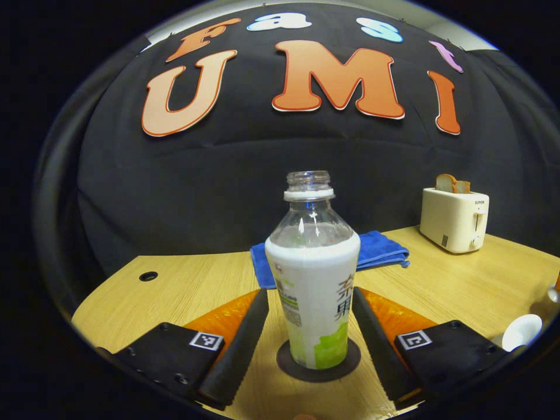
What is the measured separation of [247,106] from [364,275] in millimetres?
507

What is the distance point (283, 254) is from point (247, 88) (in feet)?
1.580

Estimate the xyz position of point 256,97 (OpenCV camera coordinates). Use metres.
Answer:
(-0.070, -0.317, 0.387)

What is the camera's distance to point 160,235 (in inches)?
18.87

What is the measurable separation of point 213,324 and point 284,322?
0.583ft

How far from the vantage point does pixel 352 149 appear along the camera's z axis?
42.7 cm

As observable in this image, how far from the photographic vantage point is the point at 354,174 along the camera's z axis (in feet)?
1.464

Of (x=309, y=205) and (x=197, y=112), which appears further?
(x=197, y=112)

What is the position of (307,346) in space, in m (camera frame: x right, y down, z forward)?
(0.017, 0.130, 0.116)

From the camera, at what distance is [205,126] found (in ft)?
1.325

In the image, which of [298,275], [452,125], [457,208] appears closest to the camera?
[298,275]

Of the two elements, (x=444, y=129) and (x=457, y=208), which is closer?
(x=457, y=208)

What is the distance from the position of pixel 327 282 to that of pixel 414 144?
1.770 ft

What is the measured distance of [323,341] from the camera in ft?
0.361

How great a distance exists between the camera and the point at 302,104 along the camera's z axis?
1.280 feet

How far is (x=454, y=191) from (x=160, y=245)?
33.78 inches

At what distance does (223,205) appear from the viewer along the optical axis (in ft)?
1.519

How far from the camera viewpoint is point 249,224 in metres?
0.481

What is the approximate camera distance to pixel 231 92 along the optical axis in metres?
0.380

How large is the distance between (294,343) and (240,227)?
381 millimetres

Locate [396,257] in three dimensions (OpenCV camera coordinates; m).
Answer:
(0.240, 0.114, 0.320)

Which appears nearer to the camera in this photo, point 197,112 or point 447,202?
point 447,202

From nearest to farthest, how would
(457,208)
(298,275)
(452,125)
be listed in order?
(298,275) → (457,208) → (452,125)
